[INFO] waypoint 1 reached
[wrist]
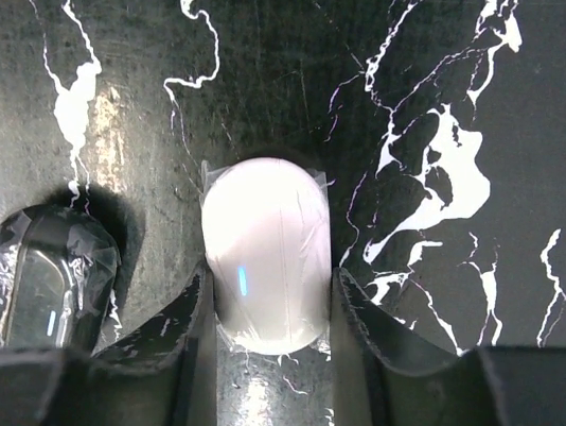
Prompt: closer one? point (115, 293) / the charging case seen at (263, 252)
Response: The charging case seen at (263, 252).

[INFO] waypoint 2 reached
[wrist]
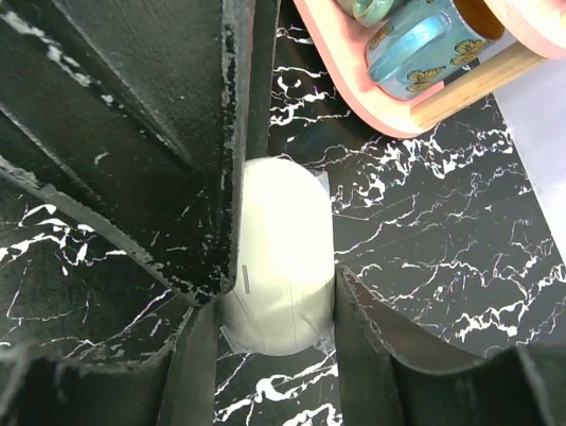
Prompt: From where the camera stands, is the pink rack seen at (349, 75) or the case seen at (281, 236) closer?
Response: The case.

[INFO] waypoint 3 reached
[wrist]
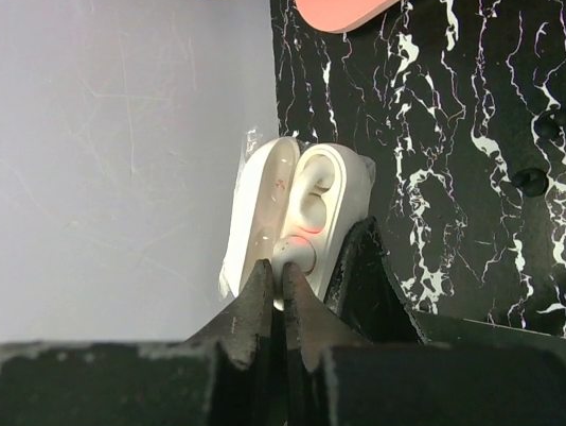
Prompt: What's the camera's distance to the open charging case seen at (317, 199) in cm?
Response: 14.7 centimeters.

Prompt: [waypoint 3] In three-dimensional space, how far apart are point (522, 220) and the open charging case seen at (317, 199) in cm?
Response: 30.7 centimeters.

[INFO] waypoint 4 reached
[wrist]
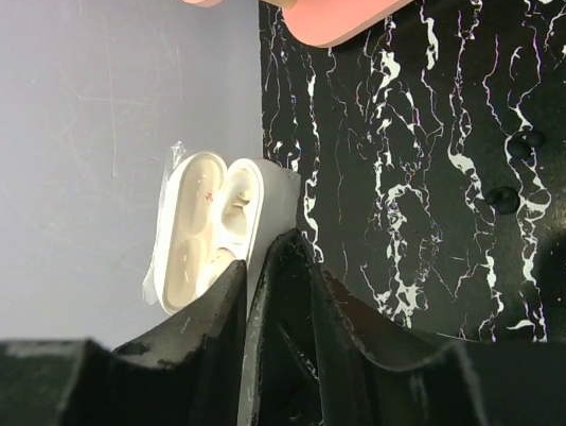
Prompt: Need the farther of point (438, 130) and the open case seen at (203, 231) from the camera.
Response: Point (438, 130).

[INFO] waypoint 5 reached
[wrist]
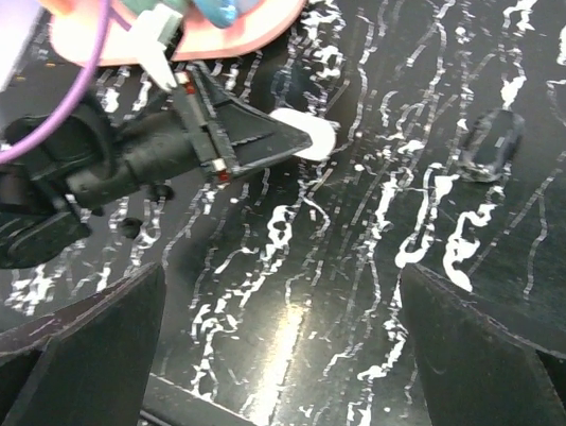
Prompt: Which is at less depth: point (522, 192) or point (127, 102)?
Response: Point (522, 192).

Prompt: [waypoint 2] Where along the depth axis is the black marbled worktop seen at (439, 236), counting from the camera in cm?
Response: 49.0 centimeters.

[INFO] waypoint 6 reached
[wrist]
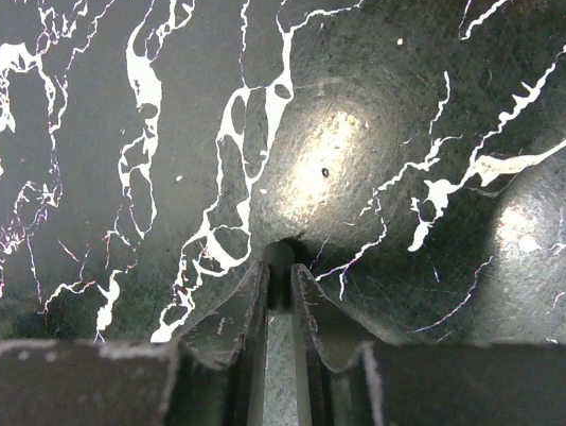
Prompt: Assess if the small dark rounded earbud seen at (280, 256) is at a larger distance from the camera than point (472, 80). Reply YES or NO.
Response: YES.

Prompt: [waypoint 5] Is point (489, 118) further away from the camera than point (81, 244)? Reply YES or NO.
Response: NO.

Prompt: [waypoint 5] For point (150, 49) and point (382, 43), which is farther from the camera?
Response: Point (382, 43).

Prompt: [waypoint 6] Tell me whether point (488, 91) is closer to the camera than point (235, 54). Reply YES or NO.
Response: YES.

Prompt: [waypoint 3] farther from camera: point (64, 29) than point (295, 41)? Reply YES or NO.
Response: NO.

